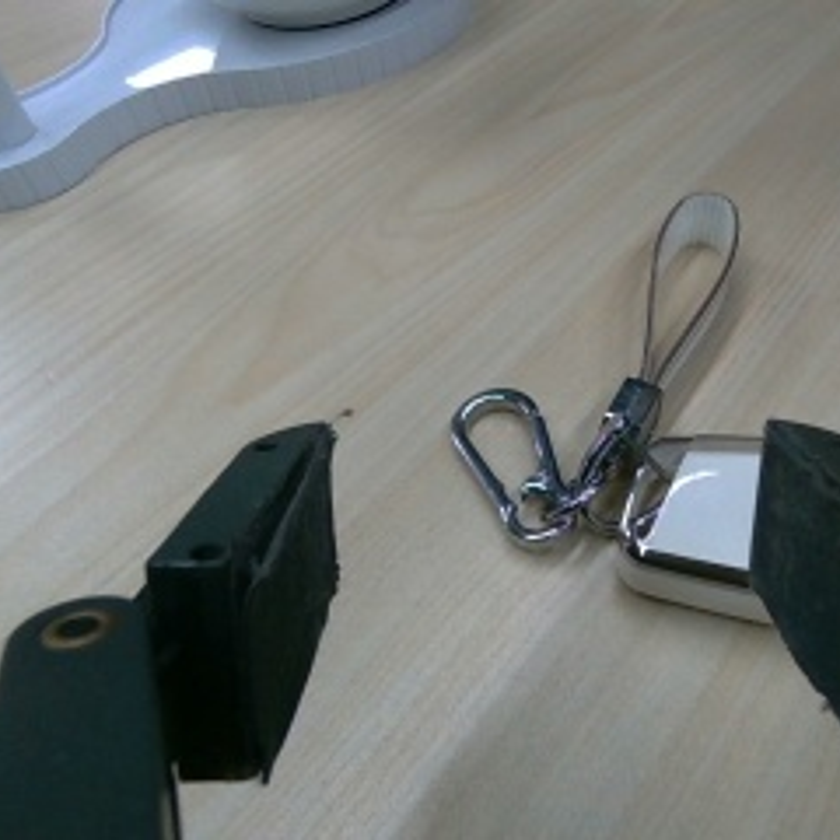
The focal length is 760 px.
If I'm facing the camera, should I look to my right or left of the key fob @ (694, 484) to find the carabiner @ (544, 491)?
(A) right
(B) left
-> (A)
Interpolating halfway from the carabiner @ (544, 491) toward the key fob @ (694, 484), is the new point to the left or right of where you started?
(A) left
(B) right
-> (B)
